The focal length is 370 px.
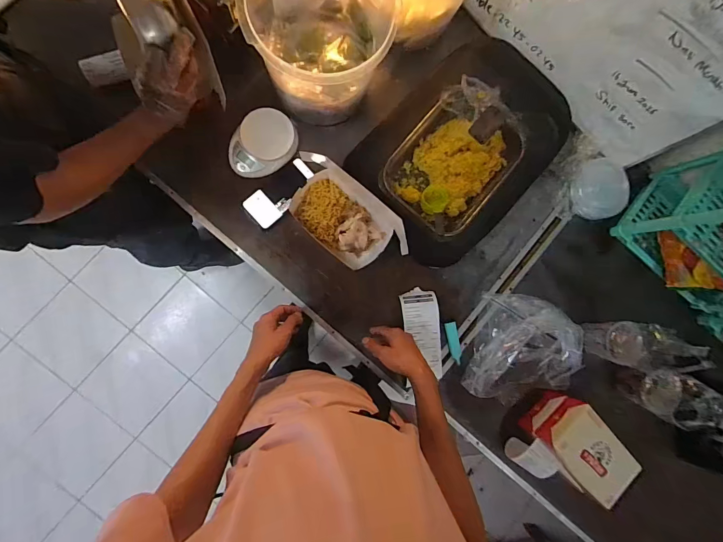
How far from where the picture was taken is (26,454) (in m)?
1.43

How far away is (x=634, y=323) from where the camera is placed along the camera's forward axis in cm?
74.9

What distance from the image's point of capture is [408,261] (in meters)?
0.80

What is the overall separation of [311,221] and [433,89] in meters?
0.43

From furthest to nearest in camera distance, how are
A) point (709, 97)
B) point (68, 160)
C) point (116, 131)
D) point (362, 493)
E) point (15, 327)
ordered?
point (15, 327), point (709, 97), point (116, 131), point (68, 160), point (362, 493)

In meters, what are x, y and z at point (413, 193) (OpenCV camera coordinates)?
(0.111, -0.164, 0.783)

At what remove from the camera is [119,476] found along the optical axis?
1453 mm

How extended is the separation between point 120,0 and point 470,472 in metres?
1.88

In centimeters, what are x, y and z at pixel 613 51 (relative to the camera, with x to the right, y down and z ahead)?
(47.8, -41.6, 70.2)

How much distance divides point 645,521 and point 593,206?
1.06 metres

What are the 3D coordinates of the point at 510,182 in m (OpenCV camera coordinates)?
(0.323, -0.193, 0.805)

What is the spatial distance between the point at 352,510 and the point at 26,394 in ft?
5.65

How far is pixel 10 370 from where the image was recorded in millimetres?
1397

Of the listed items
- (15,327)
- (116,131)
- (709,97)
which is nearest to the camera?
(116,131)

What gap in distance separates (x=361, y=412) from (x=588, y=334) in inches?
22.09

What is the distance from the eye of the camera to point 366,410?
574mm

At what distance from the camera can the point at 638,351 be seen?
2.362 feet

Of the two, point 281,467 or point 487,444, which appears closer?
point 281,467

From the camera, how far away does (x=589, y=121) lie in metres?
0.83

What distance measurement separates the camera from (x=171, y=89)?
0.61 m

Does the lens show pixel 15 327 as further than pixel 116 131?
Yes

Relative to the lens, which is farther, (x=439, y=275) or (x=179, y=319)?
(x=179, y=319)

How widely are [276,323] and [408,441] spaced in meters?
0.30
